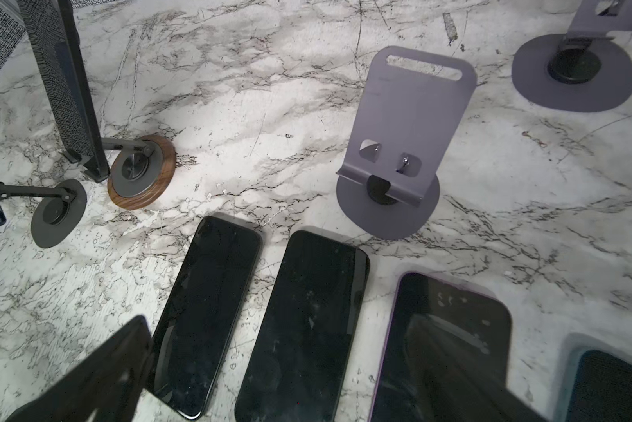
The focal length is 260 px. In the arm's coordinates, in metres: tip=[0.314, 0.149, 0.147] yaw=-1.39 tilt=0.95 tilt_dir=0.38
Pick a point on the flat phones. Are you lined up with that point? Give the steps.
Flat phones: pixel (305, 323)
Where the gripper would land if lowered vertically: (325, 331)
Gap right in the image ≈ -0.015 m
Gap up in the image ≈ 0.005 m
Image right, in the arm's axes = (cos(yaw), sin(yaw)) = (cos(-1.39), sin(-1.39)) = (0.180, -0.984)
Image up, in the arm's axes = (-sin(yaw), cos(yaw)) = (0.984, 0.180)
Move = gap right × image right + gap up × image up = -0.015 × (0.180, -0.984) + 0.005 × (0.984, 0.180) = (0.002, 0.016) m
Goal = tip + move = (0.314, 0.149) + (0.002, 0.016) = (0.316, 0.165) m
Length of the move = √(0.002² + 0.016²) = 0.016 m
Lined up (within 0.02 m)? 0.016 < 0.02, so yes
